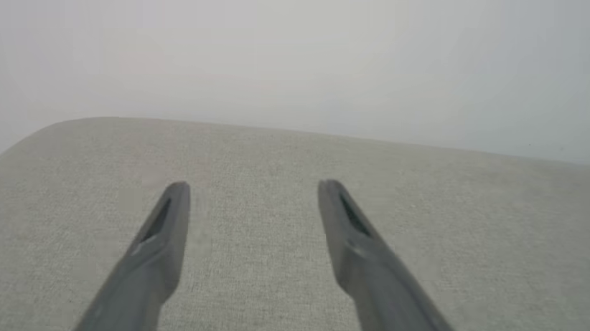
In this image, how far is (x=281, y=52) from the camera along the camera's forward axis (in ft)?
1.96

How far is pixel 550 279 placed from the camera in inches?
11.07

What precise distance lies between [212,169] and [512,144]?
67.4 centimetres

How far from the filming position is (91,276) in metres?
0.24

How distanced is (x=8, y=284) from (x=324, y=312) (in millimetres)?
220

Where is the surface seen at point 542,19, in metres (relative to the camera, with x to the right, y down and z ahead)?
(0.428, -0.254, 0.622)

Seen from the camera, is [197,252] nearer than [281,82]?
Yes

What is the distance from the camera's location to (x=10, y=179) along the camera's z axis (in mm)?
321

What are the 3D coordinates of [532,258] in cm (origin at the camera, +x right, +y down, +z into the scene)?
(18.4, 7.3, 29.6)

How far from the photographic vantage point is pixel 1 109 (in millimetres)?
560

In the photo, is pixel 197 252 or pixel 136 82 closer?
pixel 197 252

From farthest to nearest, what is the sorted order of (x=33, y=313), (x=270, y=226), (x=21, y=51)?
(x=21, y=51), (x=270, y=226), (x=33, y=313)

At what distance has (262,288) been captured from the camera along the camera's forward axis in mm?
249

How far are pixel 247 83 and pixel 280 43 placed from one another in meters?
0.09

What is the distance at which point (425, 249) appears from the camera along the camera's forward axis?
296 mm

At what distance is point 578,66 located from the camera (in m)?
0.68

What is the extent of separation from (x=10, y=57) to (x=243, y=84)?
0.40 m

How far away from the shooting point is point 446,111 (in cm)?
70.4

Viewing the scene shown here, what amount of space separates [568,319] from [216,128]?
0.38m

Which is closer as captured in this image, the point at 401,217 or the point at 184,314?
the point at 184,314

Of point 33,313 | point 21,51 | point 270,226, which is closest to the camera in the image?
point 33,313

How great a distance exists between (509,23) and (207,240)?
637 mm

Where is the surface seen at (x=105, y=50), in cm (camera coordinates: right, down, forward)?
(-32.5, -19.6, 54.4)
